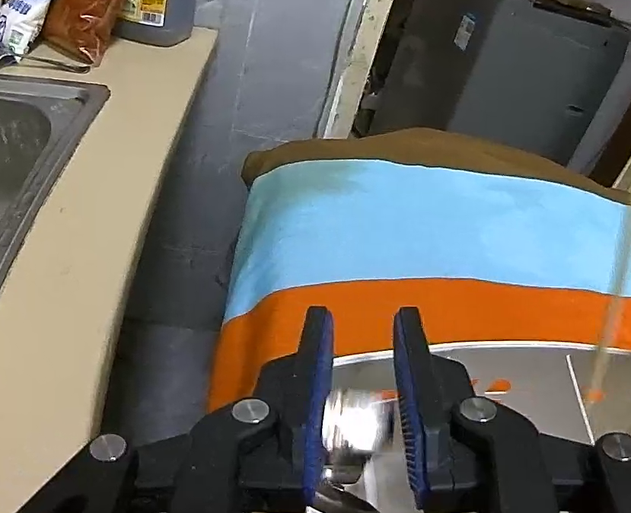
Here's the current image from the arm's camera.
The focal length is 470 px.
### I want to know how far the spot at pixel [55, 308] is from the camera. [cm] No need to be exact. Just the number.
27

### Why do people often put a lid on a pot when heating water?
A lid traps heat, so the water boils faster.

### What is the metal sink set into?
The metal sink is set into the beige counter on the left.

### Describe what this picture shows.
A black two-fingered gripper with a shiny metal object between its jaws is in front of a cloth with brown, light blue and orange bands, with a beige counter and sink to the left.

